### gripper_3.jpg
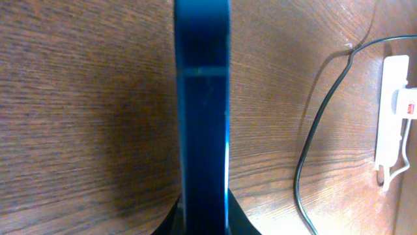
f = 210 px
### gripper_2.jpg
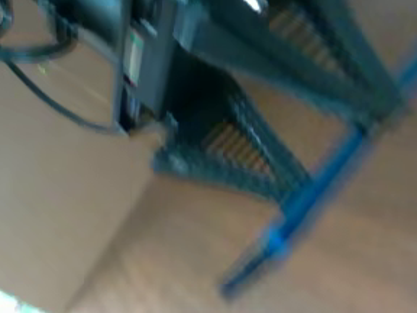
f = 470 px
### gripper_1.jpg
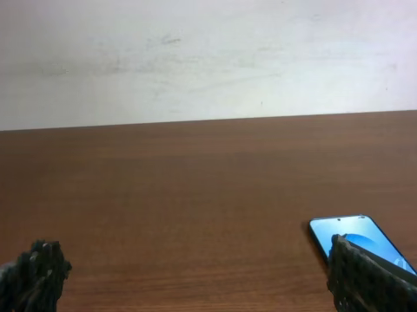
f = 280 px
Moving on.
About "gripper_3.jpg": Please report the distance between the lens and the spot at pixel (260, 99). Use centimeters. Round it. Roughly 16 cm.
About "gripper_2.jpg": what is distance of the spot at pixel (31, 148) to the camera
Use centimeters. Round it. About 83 cm.
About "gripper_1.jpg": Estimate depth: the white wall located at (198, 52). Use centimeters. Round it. Estimated at 55 cm.
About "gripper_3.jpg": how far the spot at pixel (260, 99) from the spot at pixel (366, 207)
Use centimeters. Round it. Estimated: 42 cm.
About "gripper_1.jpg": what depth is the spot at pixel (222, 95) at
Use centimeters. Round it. Its depth is about 60 cm.
